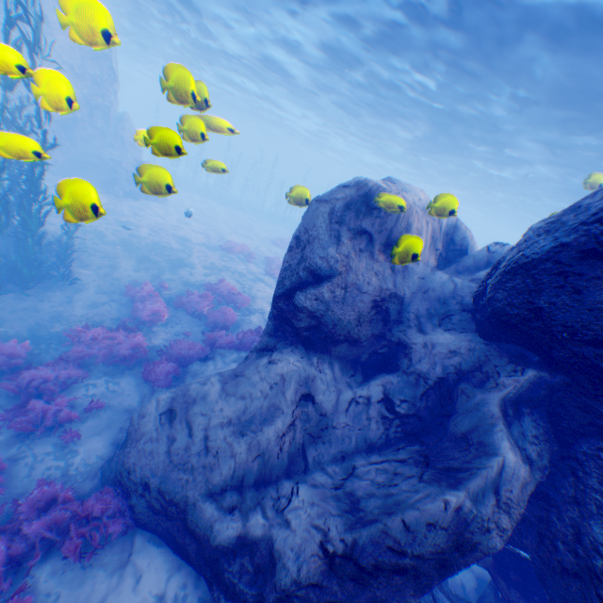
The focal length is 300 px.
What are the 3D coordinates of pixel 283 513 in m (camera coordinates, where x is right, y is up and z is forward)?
(-0.30, -3.49, 4.95)

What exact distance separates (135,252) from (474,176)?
30.2 metres

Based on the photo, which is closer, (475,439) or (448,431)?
(475,439)

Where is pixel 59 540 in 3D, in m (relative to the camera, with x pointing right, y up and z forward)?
(-4.52, -4.47, 5.64)

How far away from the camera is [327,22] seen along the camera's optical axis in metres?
13.6

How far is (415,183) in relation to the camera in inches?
1834

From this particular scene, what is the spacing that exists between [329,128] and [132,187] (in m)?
22.0

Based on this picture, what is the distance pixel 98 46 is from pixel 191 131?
60.9 inches

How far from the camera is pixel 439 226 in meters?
7.43

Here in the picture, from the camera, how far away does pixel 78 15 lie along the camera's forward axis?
4.09 m

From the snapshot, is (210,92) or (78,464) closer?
(78,464)

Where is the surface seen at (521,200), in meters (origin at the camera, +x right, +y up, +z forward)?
(22.32, 10.28, 30.59)

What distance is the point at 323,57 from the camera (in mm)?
17172

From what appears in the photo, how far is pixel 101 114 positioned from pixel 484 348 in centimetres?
2972

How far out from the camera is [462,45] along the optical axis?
11.5 m

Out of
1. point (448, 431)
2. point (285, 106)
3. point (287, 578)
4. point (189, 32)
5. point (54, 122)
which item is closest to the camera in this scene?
point (287, 578)

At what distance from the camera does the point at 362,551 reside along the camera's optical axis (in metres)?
4.22

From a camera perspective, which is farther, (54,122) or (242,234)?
(242,234)

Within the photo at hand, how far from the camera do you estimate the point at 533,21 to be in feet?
30.1

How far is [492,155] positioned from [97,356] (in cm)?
2654

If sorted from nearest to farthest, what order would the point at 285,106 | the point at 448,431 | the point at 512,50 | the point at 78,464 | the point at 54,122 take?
the point at 448,431
the point at 78,464
the point at 512,50
the point at 54,122
the point at 285,106

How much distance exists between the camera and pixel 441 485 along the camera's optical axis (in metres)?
4.14

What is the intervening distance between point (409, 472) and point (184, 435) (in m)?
4.11
